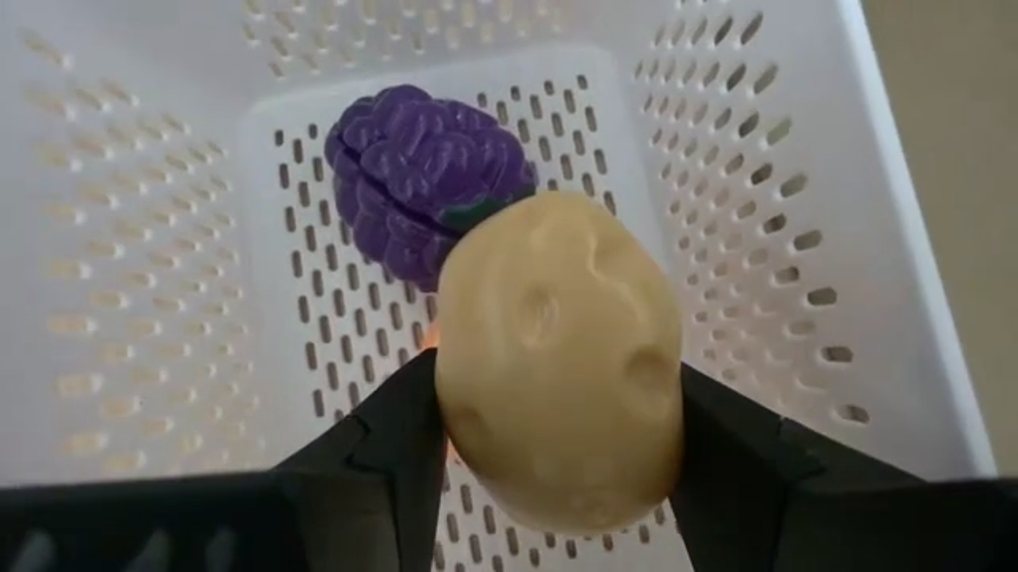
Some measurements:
<question>Relative to the camera, is the dark purple lumpy toy closer or farther than the tan-brown oval toy potato?</question>
<answer>Farther</answer>
<question>To land on the tan-brown oval toy potato, should the dark purple lumpy toy move up or down on screen?</question>
<answer>Down</answer>
<question>Is the tan-brown oval toy potato too wide for a 50 millimeters grip? Write 1 for yes and 0 for no.</question>
<answer>0</answer>
